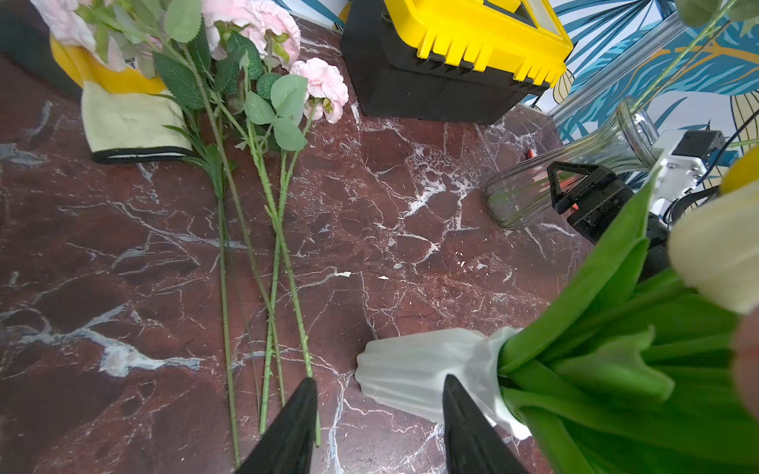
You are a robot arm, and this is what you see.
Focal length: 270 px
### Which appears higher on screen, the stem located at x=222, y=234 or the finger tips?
the stem located at x=222, y=234

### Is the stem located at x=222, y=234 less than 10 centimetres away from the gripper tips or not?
no

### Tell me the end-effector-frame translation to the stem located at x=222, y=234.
left: 15.7 centimetres / down: 3.1 centimetres / forward: 17.7 centimetres

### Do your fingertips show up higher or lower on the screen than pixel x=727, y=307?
lower

